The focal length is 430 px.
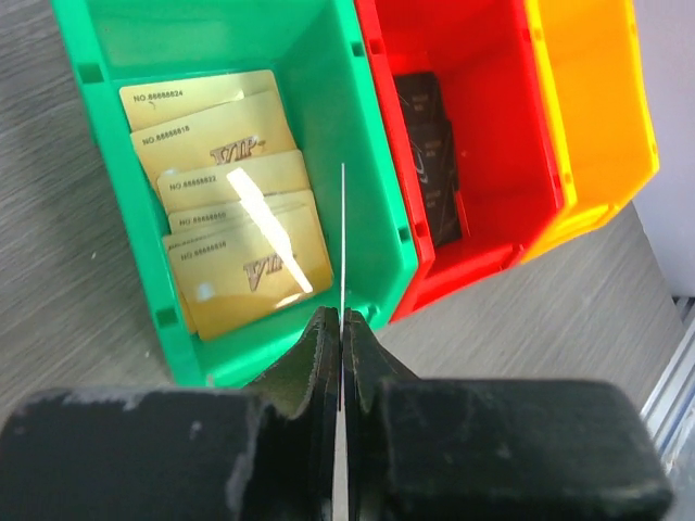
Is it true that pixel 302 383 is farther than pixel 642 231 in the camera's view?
No

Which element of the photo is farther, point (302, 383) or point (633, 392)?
point (633, 392)

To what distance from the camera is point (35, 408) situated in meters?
0.03

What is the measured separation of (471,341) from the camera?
0.33 m

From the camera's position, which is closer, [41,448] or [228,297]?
[41,448]

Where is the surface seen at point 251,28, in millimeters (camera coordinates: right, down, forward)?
(-48, -116, 209)

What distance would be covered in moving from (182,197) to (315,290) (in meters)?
0.09

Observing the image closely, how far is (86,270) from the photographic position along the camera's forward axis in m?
0.21

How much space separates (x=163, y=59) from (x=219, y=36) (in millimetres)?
30

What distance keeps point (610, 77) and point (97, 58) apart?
1.077ft

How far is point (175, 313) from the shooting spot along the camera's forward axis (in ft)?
0.52

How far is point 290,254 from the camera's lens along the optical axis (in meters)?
0.25

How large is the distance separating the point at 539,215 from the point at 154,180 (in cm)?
22.4

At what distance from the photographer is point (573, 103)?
0.34 m

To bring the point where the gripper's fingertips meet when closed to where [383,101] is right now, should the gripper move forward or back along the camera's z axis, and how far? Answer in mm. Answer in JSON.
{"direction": "forward", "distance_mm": 47}

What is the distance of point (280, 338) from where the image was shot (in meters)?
0.21

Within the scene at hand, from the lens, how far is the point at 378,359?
0.09m

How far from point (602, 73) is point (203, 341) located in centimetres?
33.3

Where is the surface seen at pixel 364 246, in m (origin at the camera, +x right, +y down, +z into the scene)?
(0.008, -0.009, 0.227)

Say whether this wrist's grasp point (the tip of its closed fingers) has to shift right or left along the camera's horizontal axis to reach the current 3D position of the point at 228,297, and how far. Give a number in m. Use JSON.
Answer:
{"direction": "left", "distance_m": 0.063}

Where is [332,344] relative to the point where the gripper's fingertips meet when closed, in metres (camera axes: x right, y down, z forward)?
(-0.001, 0.002, -0.045)

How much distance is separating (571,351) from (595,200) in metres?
0.14

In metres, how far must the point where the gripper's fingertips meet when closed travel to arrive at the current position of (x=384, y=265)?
0.07

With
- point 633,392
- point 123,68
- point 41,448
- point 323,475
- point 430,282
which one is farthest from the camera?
point 633,392

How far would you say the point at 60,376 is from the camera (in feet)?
0.67

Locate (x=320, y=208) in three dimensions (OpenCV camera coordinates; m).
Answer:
(-0.017, -0.032, 0.256)

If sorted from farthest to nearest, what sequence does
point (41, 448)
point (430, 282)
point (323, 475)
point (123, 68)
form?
point (430, 282) > point (123, 68) > point (323, 475) > point (41, 448)
